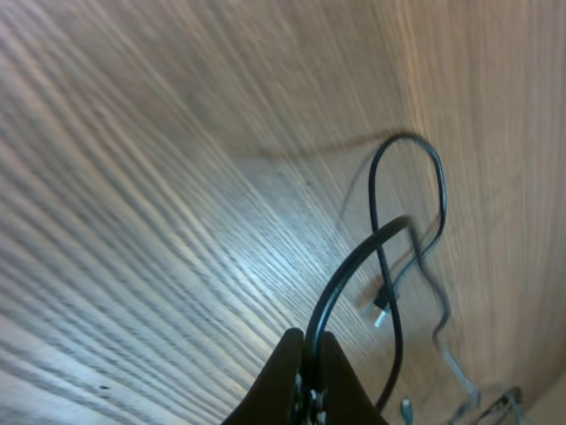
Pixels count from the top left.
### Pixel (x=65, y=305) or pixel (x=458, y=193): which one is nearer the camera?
pixel (x=65, y=305)

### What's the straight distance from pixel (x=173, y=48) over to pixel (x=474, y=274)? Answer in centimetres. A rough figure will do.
around 33 cm

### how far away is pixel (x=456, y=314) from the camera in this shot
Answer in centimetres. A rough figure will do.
around 38 cm

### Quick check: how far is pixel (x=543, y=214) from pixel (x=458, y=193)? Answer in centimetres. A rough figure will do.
around 17 cm

